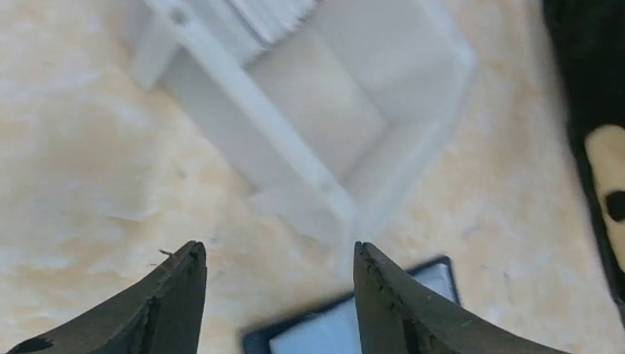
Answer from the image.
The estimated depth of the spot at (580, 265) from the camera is 0.406 metres.
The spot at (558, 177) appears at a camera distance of 0.405 metres.
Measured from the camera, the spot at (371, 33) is 0.278 metres away.
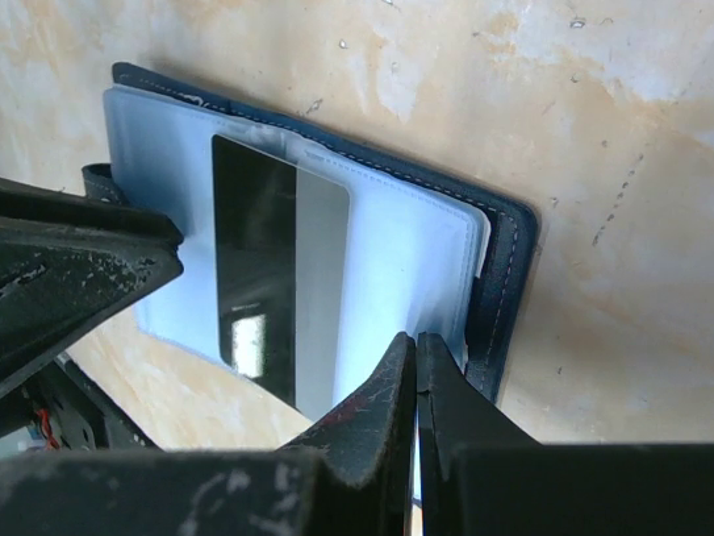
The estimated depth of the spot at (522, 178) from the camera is 0.121 metres.
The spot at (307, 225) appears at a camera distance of 0.164 metres.
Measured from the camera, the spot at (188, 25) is 0.185 metres away.
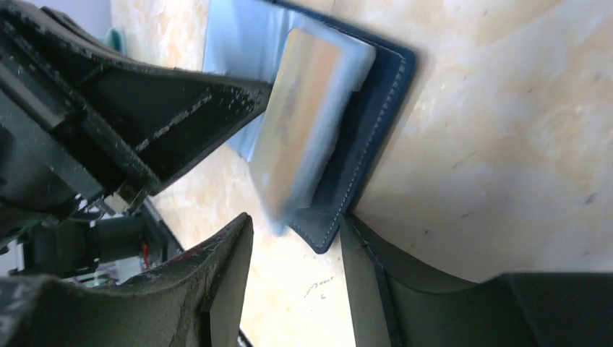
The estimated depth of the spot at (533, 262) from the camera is 0.095 metres.
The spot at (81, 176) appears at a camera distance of 0.136 metres.
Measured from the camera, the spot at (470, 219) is 0.108 metres away.
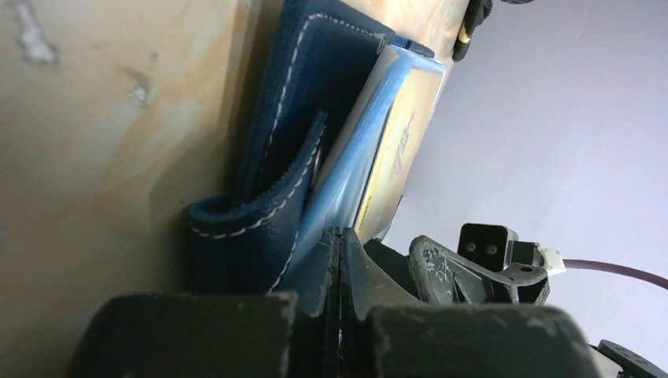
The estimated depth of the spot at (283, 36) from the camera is 0.065 metres.
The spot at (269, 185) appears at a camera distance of 0.077 metres.
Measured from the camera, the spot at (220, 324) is 0.032 metres away.
